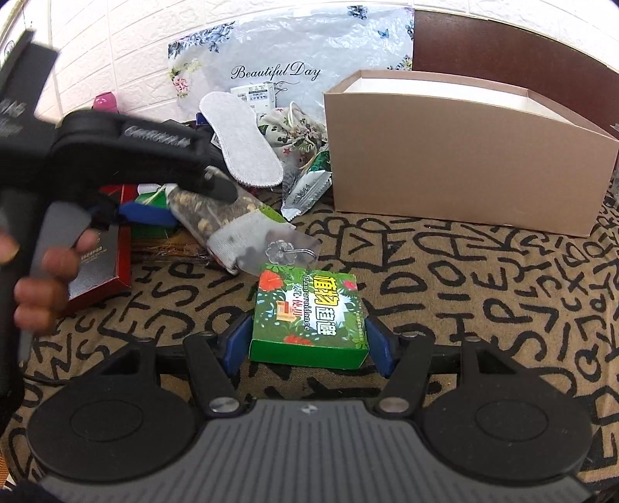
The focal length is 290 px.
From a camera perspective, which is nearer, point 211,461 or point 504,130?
point 211,461

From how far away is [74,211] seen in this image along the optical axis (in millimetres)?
119

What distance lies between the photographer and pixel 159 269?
0.775ft

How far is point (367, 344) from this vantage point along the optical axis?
0.120 metres

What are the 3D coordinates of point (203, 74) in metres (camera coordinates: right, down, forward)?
(-0.218, -0.364, 0.474)

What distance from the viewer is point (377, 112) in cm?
21.2

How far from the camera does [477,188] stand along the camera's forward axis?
229 mm

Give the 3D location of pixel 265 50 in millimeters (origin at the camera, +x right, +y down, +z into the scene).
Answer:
(-82, -369, 425)

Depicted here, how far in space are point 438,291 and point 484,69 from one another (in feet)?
1.361

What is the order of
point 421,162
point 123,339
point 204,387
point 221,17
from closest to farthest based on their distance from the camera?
point 204,387, point 123,339, point 421,162, point 221,17

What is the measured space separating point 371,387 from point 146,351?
112 mm

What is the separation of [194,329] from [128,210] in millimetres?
121

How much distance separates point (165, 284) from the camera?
0.720 feet

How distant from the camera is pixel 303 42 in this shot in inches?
15.87

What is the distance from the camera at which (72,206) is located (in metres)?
0.118

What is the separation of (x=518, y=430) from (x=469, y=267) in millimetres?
191

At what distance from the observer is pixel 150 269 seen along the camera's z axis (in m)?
0.238

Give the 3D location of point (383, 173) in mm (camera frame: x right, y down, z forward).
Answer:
(66, -72, 249)

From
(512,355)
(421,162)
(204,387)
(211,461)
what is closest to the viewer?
(211,461)

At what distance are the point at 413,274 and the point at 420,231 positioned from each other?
0.060m

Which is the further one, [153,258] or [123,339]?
[153,258]

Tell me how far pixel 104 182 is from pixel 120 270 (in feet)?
0.339
